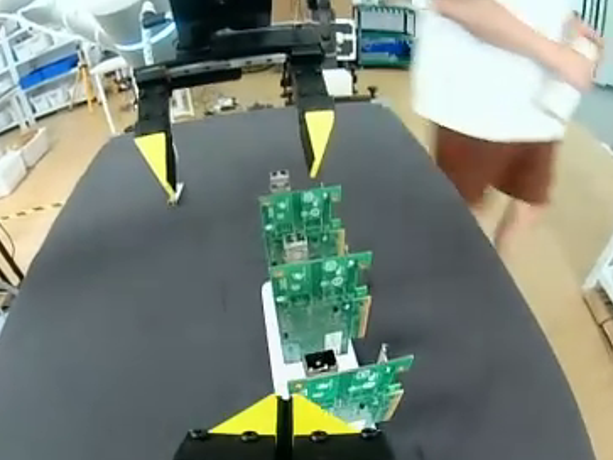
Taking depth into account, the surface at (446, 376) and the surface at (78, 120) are 4.19 metres apart.
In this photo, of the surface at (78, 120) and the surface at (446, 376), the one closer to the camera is the surface at (446, 376).
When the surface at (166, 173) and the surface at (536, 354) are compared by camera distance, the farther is the surface at (536, 354).
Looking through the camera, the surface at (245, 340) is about 0.34 metres away.
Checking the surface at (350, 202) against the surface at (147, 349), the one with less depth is the surface at (147, 349).
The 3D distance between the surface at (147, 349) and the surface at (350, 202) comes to 0.33 metres.
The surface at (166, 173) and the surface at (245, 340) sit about 0.20 metres from each other.
